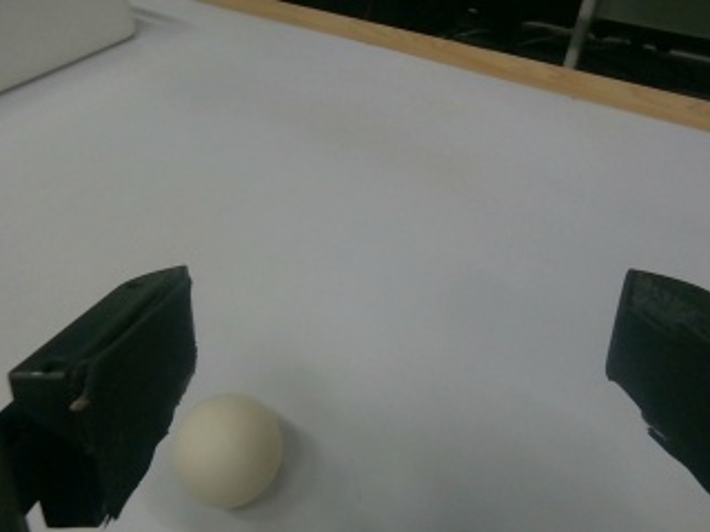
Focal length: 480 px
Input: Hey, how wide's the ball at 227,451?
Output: 40 millimetres
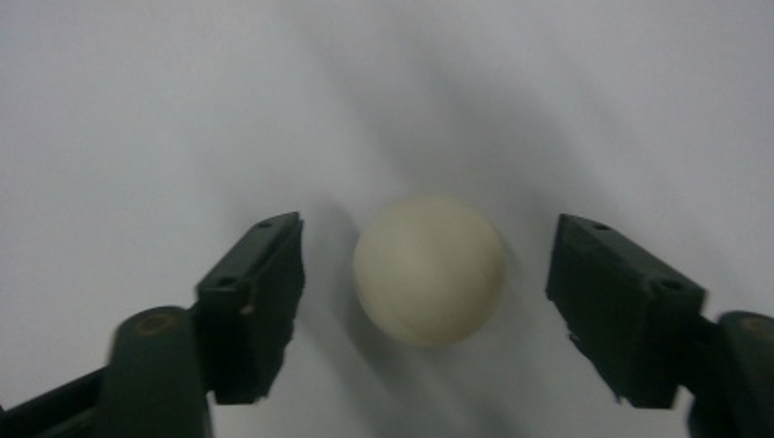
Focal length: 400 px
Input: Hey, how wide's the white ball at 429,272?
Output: 40 millimetres
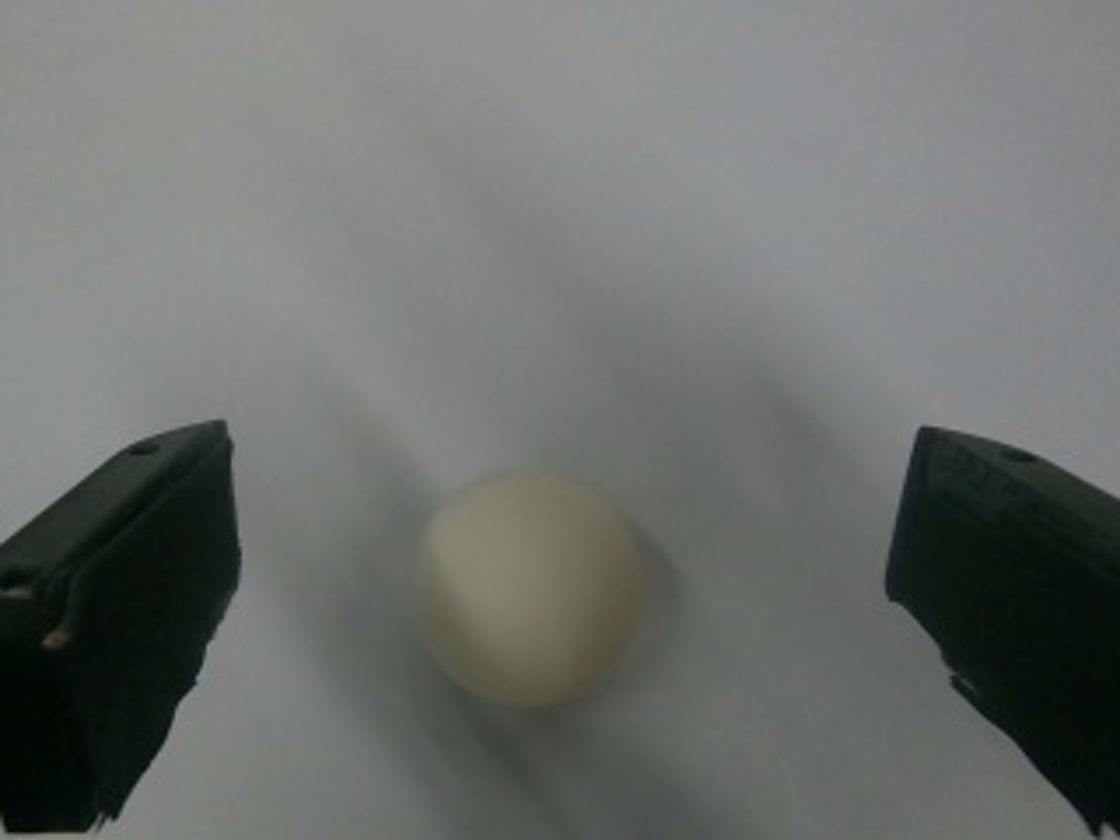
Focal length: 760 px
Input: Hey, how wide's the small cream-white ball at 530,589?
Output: 39 millimetres
